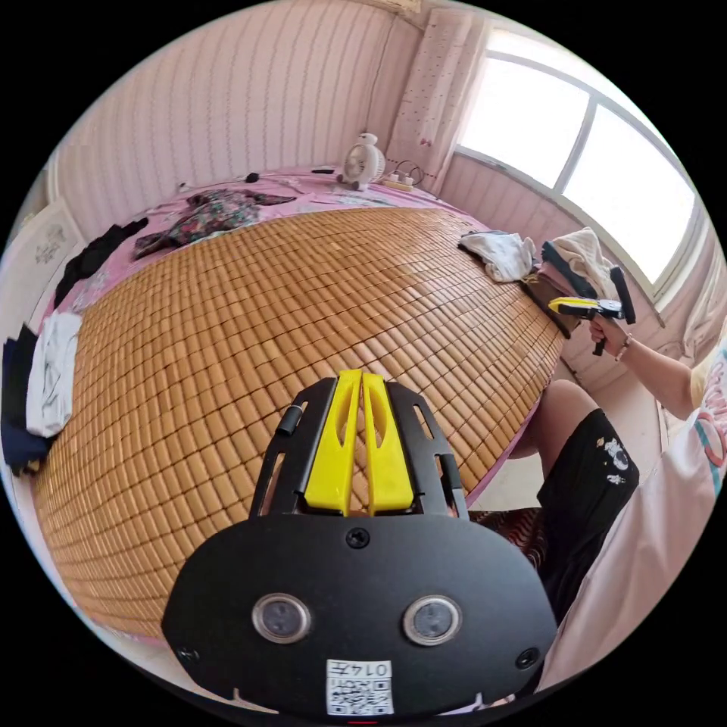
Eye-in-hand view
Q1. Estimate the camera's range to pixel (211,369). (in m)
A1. 0.250

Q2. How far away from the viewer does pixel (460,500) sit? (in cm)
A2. 6.0

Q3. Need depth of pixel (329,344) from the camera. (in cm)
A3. 30.5

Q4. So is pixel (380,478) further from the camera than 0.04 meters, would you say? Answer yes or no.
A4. yes

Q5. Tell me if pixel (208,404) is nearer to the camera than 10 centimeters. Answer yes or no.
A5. no

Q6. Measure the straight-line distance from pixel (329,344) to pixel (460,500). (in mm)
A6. 272

